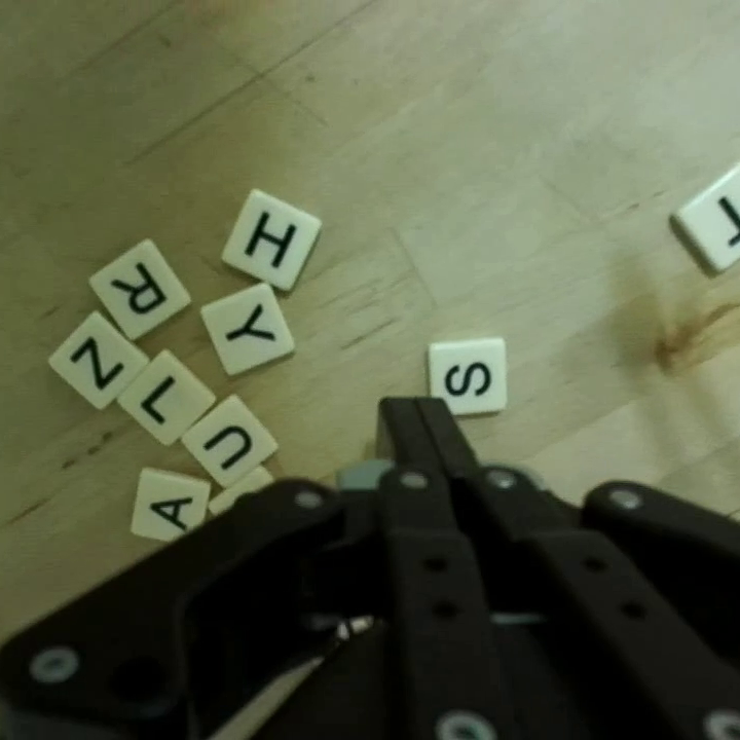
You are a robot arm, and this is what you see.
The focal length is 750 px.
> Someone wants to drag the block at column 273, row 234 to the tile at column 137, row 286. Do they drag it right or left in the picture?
Left
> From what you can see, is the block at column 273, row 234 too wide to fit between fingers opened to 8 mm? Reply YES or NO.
YES
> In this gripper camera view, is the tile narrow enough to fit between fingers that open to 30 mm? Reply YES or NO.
YES
